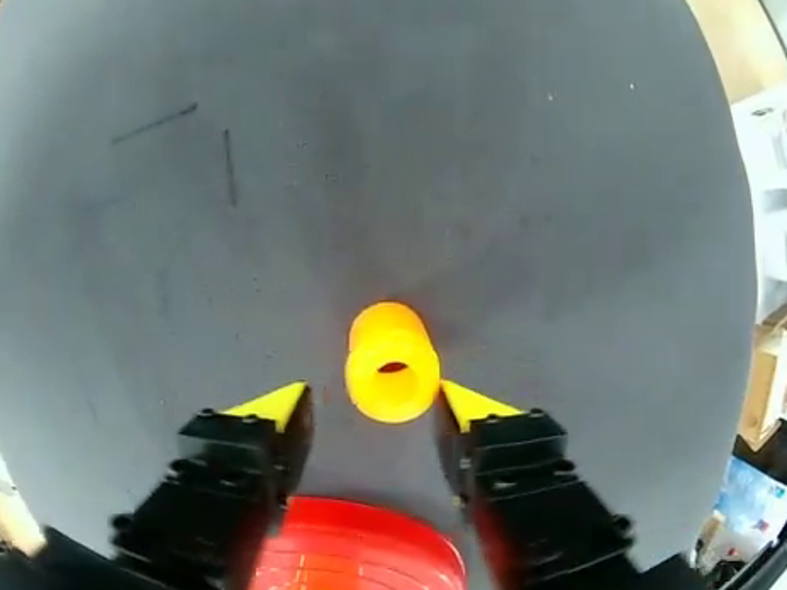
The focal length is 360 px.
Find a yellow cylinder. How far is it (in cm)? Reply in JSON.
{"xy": [407, 395], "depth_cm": 10.2}
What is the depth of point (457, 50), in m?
0.144
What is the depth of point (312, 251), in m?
0.148
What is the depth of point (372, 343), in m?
0.102
